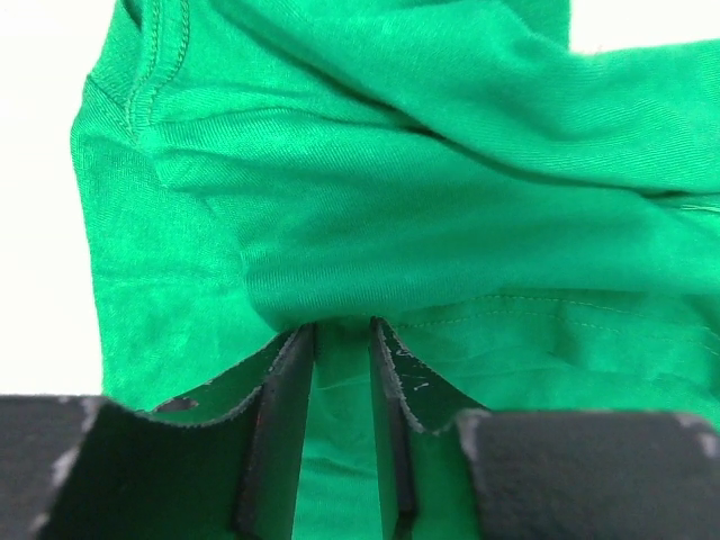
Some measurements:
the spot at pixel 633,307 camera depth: 5.7 in
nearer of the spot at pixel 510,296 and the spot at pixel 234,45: the spot at pixel 234,45
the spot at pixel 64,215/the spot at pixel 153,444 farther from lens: the spot at pixel 64,215
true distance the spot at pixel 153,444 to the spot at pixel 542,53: 4.2 in
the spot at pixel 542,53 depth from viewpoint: 3.9 in
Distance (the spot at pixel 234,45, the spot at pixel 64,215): 3.1 in
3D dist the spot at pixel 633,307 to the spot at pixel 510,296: 1.6 in
